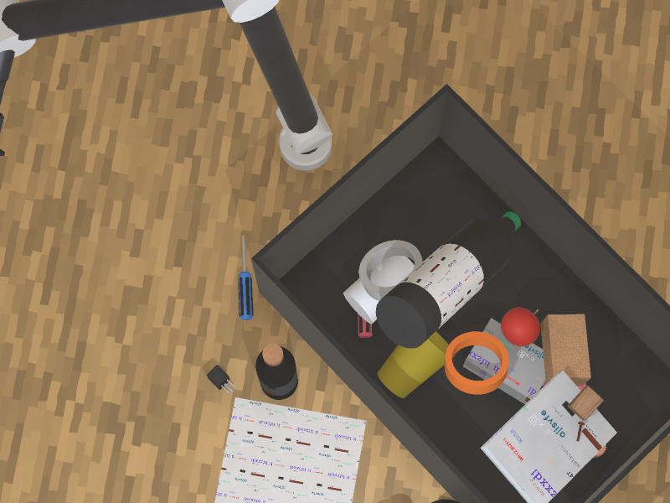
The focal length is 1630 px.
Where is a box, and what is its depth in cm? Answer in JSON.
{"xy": [565, 347], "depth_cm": 247.2}
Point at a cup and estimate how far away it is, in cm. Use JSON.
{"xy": [413, 365], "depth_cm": 248.8}
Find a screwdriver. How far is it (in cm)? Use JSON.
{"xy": [245, 290], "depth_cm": 259.5}
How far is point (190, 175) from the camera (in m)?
2.665
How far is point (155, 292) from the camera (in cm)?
261.7
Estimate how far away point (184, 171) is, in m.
2.667
